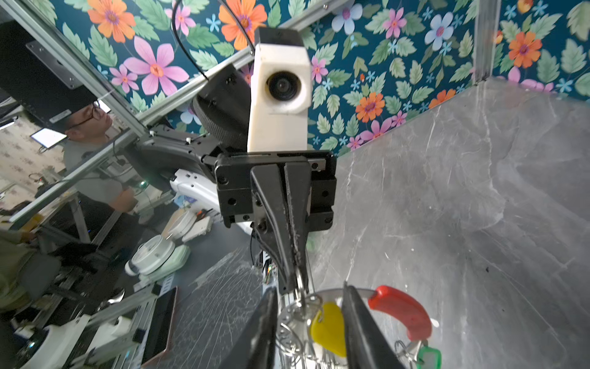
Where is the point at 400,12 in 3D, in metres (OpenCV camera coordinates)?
(0.252, -0.430, 0.575)

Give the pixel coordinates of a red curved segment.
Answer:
[402, 310]

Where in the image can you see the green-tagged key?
[429,357]

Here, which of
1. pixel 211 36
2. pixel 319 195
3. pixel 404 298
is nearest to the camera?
pixel 404 298

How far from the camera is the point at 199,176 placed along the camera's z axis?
1.358 ft

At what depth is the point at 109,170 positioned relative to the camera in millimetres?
674

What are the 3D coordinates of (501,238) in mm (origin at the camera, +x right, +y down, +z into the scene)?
(338, 100, 366)

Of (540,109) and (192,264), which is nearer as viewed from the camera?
(540,109)

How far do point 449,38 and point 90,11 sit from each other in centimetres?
93.2

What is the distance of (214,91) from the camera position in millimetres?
202

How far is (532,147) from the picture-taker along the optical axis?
0.449m

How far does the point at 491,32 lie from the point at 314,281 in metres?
0.828

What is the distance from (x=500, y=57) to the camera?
2.056 ft

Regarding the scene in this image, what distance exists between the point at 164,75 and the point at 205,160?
426mm

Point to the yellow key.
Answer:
(329, 329)

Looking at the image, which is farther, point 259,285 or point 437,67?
point 437,67

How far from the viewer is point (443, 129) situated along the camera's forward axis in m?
0.593

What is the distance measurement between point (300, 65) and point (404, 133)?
0.614m

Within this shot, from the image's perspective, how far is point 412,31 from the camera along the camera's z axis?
23.86 inches

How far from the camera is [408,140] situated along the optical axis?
0.628 m
